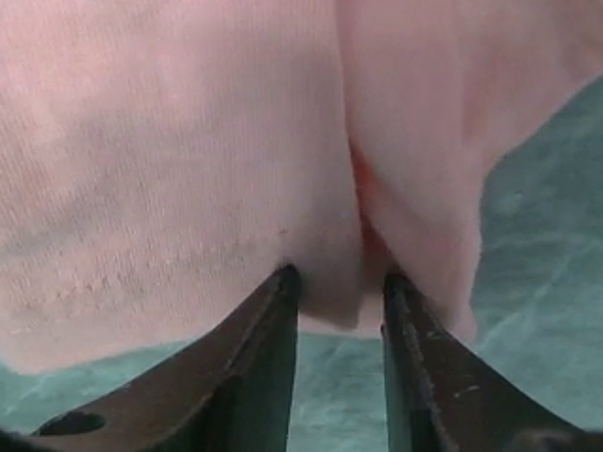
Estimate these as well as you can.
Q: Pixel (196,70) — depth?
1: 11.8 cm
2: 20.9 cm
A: 1
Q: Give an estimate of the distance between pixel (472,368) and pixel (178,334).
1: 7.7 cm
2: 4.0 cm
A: 1
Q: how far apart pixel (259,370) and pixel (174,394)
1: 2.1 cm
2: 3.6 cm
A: 1
